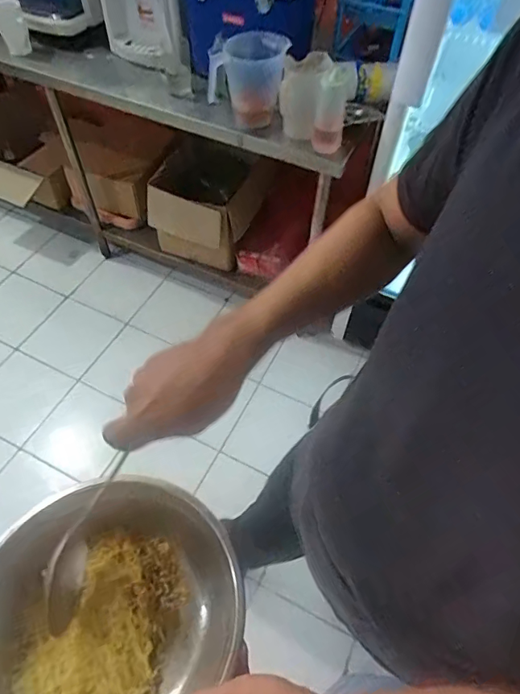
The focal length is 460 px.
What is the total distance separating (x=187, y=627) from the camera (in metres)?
0.487

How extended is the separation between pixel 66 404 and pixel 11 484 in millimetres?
304

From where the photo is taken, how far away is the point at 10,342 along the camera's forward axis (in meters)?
1.786

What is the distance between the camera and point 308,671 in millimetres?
1192

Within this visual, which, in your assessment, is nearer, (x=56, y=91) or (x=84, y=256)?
(x=56, y=91)

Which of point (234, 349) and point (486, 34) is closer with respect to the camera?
point (234, 349)

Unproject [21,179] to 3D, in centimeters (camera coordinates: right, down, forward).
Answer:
(-91.8, -64.2, 177.4)

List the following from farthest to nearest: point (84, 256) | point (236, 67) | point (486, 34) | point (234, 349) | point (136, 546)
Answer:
1. point (84, 256)
2. point (236, 67)
3. point (486, 34)
4. point (136, 546)
5. point (234, 349)

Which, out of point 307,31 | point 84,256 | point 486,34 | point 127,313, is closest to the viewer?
point 486,34

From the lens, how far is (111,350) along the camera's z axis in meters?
1.756

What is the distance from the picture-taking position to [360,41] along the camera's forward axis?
131.2 cm

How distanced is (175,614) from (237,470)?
54.5 centimetres

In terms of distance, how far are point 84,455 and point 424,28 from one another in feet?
5.213

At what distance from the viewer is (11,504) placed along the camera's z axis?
4.934 ft

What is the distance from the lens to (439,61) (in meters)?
0.966

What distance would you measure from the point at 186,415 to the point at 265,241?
1359mm

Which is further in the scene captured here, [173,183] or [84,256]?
[84,256]

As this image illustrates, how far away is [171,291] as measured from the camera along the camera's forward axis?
193.3 cm

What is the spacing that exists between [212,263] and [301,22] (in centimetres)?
79.1

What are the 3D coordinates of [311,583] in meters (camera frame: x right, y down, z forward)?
(0.147, 0.678, 1.323)

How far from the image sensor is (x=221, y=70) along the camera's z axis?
1.116 metres

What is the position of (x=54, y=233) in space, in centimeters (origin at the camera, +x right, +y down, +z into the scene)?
(-97.0, -53.3, 217.4)

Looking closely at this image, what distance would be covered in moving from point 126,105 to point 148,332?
0.857 meters
